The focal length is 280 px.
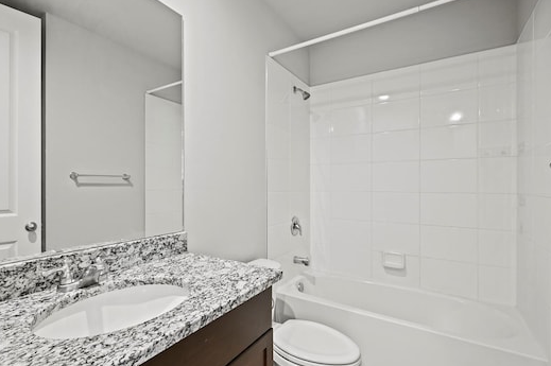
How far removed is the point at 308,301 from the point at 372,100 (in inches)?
67.4

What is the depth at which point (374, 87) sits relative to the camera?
2.47 meters

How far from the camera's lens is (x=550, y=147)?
1526mm

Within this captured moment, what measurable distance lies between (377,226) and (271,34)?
5.71 ft

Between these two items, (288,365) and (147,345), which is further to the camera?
(288,365)

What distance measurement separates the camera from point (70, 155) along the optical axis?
933mm

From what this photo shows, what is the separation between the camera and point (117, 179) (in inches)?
42.8

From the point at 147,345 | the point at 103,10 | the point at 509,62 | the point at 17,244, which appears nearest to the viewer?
the point at 147,345

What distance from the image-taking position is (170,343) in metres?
0.57

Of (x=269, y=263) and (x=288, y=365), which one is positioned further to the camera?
(x=269, y=263)

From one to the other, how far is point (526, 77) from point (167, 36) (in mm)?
2101

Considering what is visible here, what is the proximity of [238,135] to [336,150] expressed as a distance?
116 centimetres

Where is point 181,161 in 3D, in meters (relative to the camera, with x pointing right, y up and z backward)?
(-0.46, 0.10, -1.34)

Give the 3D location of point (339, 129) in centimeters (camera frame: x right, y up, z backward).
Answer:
(56, 47, -261)

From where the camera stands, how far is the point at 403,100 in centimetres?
236

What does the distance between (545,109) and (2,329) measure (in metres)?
2.35

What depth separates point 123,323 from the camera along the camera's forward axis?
2.72ft

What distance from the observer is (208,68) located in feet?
5.02

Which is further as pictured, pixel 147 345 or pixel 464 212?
pixel 464 212

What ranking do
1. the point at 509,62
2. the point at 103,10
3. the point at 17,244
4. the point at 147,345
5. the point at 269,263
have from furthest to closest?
the point at 509,62 > the point at 269,263 > the point at 103,10 > the point at 17,244 > the point at 147,345

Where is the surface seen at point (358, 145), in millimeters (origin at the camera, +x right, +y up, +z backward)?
(706, 316, -2522)

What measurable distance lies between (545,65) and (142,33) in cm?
200

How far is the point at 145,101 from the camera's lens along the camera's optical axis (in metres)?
1.21
